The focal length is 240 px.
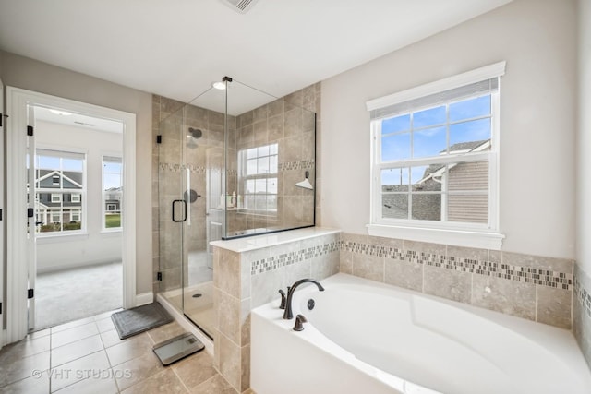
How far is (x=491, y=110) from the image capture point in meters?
1.63

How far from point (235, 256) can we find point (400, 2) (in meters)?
1.91

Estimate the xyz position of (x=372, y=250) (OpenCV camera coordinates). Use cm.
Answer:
(68, 47, 213)

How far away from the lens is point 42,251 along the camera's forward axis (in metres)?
3.88

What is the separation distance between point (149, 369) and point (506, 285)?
2.50 m

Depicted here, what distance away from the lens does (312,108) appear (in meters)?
2.63

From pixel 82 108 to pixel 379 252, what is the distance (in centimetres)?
313

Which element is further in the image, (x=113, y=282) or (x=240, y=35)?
(x=113, y=282)

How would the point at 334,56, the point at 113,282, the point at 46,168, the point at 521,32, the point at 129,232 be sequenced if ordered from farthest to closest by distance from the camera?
the point at 46,168 > the point at 113,282 > the point at 129,232 > the point at 334,56 > the point at 521,32

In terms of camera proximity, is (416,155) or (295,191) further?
(295,191)

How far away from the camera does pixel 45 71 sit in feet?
7.18

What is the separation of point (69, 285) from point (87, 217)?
152cm

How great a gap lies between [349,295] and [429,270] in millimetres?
635

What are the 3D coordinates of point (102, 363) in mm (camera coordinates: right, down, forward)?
(-1450, 1246, 1807)

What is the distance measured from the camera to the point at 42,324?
7.52ft

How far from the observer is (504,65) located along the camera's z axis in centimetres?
151

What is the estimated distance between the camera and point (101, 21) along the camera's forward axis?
1.68 meters

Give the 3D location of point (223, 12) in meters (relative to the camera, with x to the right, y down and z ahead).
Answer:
(-0.48, -1.23, 1.60)

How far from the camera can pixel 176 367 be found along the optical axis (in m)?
1.77

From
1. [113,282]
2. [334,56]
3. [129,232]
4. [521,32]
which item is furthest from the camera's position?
[113,282]

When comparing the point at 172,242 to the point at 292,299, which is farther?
the point at 172,242

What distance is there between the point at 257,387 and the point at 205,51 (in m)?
2.55

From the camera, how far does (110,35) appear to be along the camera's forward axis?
1.81 m
